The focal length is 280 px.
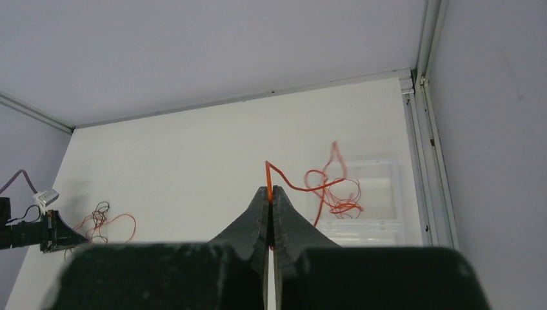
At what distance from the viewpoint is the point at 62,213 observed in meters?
0.854

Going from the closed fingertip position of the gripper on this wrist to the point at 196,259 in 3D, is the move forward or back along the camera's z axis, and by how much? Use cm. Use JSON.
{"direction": "back", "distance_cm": 11.8}

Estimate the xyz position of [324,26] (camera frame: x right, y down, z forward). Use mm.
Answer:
(105, -261, 560)

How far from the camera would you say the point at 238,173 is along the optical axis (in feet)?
2.297

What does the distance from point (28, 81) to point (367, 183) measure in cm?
94.6

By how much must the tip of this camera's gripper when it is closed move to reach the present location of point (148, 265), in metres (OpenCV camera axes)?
(-0.013, -0.005, -0.118)

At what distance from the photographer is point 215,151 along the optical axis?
75.4 centimetres

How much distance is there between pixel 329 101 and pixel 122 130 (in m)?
0.678

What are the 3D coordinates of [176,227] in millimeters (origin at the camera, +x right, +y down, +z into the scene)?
(-242, 182, 699)

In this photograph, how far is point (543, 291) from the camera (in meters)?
0.278

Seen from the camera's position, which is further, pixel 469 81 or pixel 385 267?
pixel 469 81

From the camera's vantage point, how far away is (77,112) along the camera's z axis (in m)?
0.920

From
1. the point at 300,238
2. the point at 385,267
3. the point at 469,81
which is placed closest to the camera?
the point at 385,267

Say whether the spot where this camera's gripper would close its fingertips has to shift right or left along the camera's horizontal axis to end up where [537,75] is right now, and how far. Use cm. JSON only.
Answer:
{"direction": "right", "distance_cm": 25.4}

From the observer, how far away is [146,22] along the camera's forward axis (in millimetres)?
571

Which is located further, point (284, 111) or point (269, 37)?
point (284, 111)

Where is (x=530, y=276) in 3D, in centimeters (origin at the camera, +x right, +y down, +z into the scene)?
(28.1, 13.2, 29.8)

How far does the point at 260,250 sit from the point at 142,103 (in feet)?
2.946

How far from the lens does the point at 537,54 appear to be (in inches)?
10.21

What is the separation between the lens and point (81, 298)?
0.095ft

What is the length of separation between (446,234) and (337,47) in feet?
1.432

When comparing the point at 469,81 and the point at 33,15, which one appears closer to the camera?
the point at 469,81

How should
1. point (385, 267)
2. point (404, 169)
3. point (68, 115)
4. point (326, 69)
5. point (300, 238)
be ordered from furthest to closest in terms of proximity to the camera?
point (68, 115)
point (326, 69)
point (404, 169)
point (300, 238)
point (385, 267)

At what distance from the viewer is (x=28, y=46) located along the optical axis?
25.85 inches

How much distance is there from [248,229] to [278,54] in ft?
1.997

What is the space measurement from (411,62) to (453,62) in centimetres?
17.9

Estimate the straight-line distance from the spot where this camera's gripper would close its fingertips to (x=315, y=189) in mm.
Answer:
474
